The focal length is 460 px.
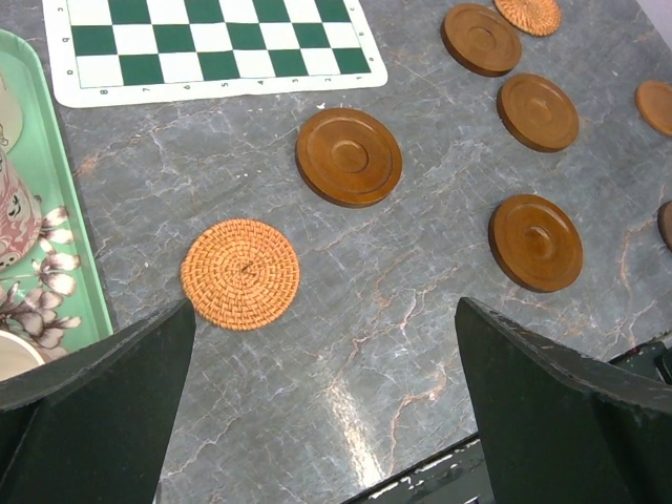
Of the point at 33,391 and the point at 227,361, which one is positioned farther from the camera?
the point at 227,361

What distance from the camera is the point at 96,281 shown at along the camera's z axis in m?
0.336

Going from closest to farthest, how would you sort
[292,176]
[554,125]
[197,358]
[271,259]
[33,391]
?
[33,391], [197,358], [271,259], [292,176], [554,125]

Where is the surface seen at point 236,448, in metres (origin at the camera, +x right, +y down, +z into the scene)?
(-0.075, 0.149, 0.341)

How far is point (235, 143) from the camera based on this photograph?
1.420 ft

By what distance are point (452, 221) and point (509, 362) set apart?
0.378 m

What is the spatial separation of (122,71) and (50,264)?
0.197 meters

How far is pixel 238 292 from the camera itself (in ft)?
1.242

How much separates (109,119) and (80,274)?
0.148 meters

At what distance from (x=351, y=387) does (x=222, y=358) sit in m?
0.110

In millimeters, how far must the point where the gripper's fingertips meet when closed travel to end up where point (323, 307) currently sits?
252

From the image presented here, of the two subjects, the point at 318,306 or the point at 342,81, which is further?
the point at 342,81

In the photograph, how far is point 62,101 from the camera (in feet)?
1.308

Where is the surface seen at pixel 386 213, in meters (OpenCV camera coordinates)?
(0.050, -0.038, 0.452)

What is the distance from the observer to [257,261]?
393 millimetres

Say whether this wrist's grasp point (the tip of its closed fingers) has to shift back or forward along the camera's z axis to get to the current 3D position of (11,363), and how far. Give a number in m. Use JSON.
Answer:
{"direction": "forward", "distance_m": 0.104}

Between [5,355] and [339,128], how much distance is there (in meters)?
0.337

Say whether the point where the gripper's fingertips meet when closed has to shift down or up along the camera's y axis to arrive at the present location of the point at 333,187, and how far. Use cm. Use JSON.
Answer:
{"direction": "up", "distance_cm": 8.1}

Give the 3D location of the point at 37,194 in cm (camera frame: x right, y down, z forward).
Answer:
(-24.1, -4.6, 36.1)

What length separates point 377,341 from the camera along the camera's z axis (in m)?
0.402

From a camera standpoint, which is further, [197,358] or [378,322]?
[378,322]

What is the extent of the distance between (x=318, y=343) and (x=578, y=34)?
59.2 centimetres

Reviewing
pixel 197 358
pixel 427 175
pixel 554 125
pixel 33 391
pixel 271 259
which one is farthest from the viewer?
pixel 554 125

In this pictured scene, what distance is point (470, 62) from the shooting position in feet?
1.810

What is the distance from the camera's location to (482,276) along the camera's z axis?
457 mm

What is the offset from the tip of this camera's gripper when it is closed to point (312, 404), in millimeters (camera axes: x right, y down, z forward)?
(-16, 105, 219)

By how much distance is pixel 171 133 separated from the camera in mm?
418
